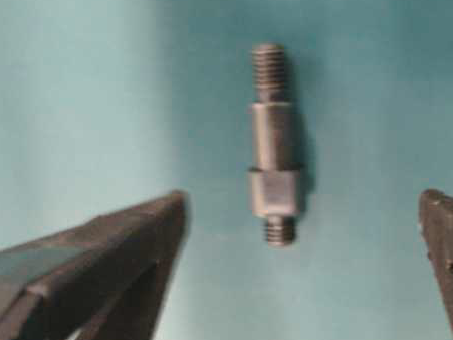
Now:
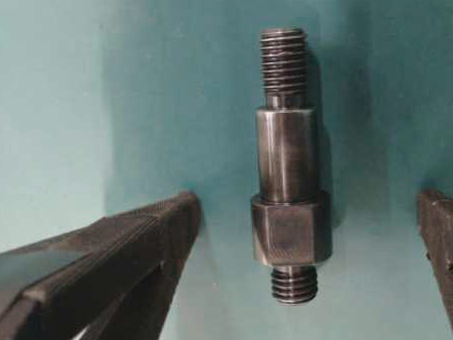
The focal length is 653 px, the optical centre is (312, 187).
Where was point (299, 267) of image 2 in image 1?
[285, 217]
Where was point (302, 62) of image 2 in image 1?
[284, 69]
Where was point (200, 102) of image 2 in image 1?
[209, 97]
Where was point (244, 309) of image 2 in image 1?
[243, 253]
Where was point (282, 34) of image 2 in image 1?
[268, 49]
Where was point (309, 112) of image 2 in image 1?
[290, 104]
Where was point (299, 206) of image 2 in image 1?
[284, 173]
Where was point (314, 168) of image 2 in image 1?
[294, 145]
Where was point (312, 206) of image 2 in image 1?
[294, 172]
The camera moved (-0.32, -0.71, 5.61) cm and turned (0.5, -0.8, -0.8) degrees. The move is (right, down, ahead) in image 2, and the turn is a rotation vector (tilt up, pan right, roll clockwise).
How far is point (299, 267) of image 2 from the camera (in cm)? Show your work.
Match in image 1: (285, 217)
Lens distortion: small
Without the rotation = (285, 217) rotated by (-0.5, 0.8, 0.8) degrees = (294, 222)
Parallax in y = 222 - 267 = -45 px
Pixels from centre = 222 - 187 = 35 px
Depth = (focal length × move down - pixels from centre × move ahead) / parallax = (653 × (-0.71) - 35 × 5.61) / (-45) = (-463.63 - 196.35) / (-45) = -659.98 / (-45) = 14.7 cm
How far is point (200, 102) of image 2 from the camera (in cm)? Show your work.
Match in image 1: (209, 97)
Lens distortion: small
Without the rotation = (209, 97) rotated by (-0.5, 0.8, 0.8) degrees = (220, 102)
Parallax in x = 220 - 200 = 20 px
Pixels from centre = 220 - 312 = -92 px
Depth = (focal length × move right - pixels from centre × move ahead) / parallax = (653 × (-0.32) - (-92) × 5.61) / 20 = (-208.96 - (-516.12)) / 20 = 307.16 / 20 = 15.4 cm
